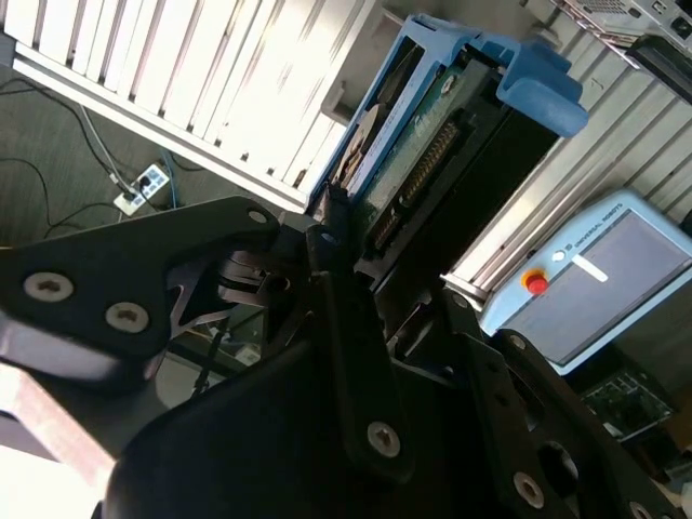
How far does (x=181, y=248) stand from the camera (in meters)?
0.089

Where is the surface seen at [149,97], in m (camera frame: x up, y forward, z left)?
(0.207, 0.551, 0.251)

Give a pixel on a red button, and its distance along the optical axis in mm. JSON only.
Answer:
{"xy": [535, 283], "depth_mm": 621}

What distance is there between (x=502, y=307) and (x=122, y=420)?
0.665m

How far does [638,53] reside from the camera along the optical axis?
0.388 metres

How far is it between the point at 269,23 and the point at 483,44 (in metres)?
0.464

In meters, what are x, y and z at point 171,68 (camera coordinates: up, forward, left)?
(0.236, 0.532, 0.216)

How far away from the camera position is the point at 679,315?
5.811 feet

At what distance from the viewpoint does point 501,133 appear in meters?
0.105

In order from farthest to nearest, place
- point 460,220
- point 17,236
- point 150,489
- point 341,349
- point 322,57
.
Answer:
point 17,236 → point 322,57 → point 460,220 → point 341,349 → point 150,489

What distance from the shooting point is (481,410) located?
0.082 m

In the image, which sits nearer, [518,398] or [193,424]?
[193,424]

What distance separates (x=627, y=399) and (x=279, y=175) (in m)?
2.027

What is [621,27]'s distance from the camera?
0.410 m

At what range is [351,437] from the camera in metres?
0.063

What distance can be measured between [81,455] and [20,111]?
5.788 feet

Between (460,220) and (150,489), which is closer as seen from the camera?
(150,489)

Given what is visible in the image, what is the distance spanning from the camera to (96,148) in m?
1.451
